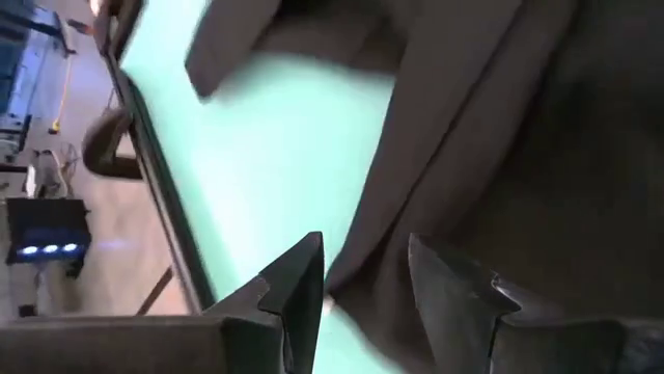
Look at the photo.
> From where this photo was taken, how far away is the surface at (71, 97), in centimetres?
280.1
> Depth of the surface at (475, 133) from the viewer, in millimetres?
135
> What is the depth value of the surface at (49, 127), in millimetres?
2957
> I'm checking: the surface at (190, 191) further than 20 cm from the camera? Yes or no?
yes
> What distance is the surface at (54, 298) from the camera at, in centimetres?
253.0
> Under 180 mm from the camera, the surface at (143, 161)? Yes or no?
no
